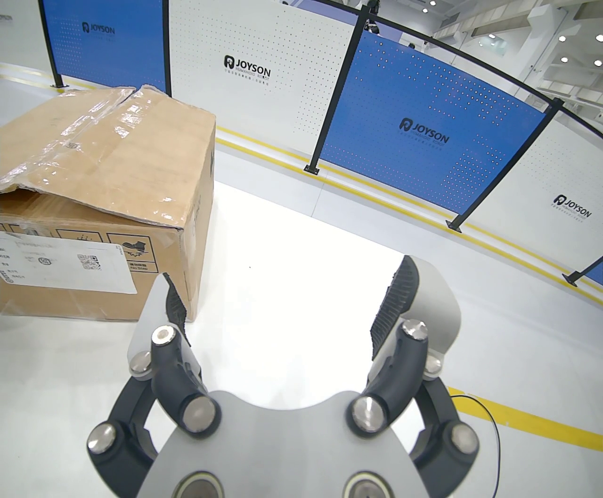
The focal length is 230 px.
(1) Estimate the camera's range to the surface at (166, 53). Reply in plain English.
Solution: Approximately 5.9 feet.
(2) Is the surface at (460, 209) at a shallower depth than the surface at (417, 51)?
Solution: No
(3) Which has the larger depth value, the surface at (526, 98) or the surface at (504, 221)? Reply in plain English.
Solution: The surface at (504, 221) sits farther back.
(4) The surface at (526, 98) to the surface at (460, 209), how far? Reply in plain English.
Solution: About 3.1 feet apart.
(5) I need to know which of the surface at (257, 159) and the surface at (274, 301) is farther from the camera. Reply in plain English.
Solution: The farther one is the surface at (257, 159).
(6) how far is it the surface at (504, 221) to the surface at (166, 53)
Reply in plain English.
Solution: Just about 11.0 feet.
